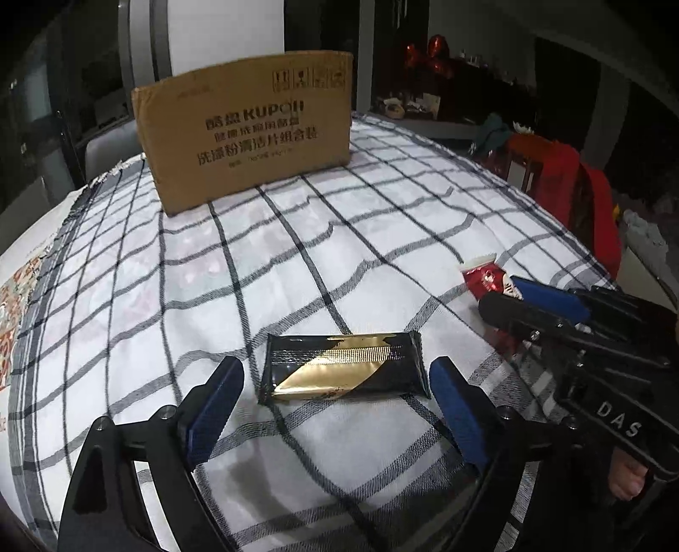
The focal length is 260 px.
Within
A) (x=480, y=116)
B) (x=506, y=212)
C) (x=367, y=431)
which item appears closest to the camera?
(x=367, y=431)

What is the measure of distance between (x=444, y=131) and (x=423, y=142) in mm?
2478

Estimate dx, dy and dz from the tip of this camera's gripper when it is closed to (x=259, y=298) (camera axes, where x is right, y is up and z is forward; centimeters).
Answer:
(-5.2, 2.9, 4.0)

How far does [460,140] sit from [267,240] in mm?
3127

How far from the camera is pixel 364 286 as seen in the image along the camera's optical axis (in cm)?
17.8

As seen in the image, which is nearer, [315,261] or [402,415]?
[402,415]

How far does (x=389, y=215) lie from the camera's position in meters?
0.236

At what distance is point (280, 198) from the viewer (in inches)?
10.09

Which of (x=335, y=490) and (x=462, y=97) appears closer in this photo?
(x=335, y=490)

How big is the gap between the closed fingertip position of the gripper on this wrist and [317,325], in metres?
0.031

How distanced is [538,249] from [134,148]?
869 millimetres

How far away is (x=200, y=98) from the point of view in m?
0.167

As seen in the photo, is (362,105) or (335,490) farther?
(362,105)

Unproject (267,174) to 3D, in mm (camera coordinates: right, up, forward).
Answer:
(-78, 129, 268)

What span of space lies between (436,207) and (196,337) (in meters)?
0.248

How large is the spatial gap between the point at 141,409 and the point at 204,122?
9.59 inches

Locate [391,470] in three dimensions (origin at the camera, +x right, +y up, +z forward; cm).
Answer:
(2.6, -8.7, 10.1)

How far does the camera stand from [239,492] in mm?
91

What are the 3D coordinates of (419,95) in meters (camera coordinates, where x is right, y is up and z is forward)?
(0.855, 1.998, 2.059)

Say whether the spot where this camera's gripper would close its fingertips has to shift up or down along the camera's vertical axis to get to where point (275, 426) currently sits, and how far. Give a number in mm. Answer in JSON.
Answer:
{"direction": "down", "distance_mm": 33}

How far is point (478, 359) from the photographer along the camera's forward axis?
138mm

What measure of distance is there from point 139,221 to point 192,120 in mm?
143

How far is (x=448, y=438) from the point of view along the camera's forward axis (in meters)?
0.109

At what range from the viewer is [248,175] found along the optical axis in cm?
25.6

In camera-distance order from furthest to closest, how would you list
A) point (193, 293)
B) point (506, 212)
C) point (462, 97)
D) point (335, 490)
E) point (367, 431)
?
point (462, 97) → point (506, 212) → point (193, 293) → point (367, 431) → point (335, 490)

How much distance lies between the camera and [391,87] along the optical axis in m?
1.961

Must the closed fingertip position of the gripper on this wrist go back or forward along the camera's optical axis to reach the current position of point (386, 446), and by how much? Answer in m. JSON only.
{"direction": "back", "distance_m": 0.021}
